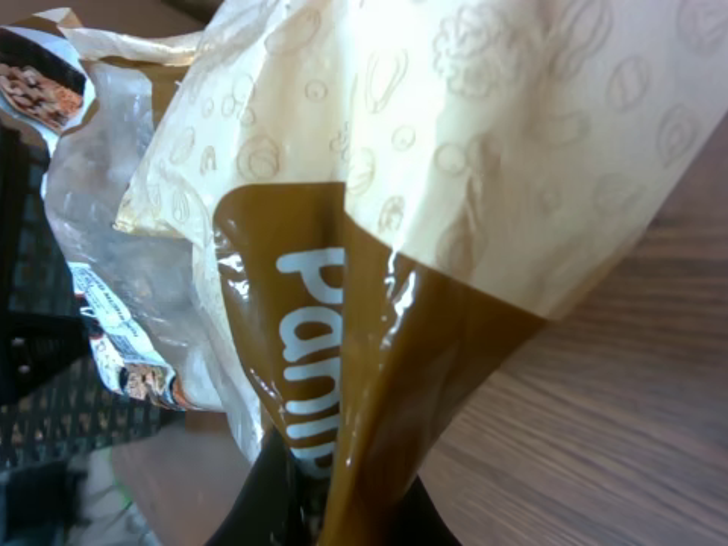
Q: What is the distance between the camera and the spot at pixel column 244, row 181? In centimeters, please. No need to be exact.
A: I'd estimate 7 centimeters.
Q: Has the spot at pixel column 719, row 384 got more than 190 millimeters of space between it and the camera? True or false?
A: true
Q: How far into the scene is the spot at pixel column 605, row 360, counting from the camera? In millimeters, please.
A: Maybe 312 millimeters.
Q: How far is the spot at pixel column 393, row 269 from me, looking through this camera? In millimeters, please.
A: 62 millimeters.
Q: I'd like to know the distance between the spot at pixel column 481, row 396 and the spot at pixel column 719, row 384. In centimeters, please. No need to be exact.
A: Close to 15 centimeters.
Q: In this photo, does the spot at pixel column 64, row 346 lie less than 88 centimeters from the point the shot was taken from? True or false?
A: true
